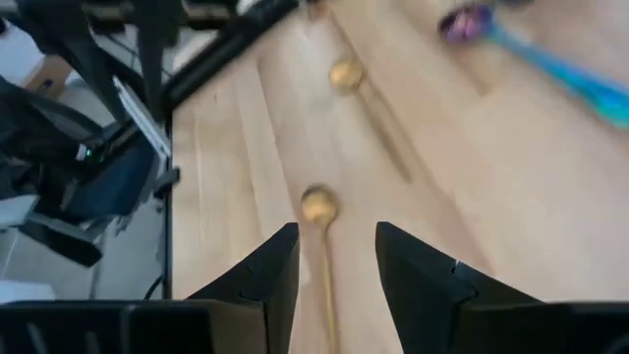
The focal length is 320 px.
how far is the gold spoon at (319, 202) away from the gripper tips
In cm, please. Leave out the unit.
19.3
How far are the pincers' tips from the iridescent spoon at (468, 25), in cm? Leave out the unit.
29.2
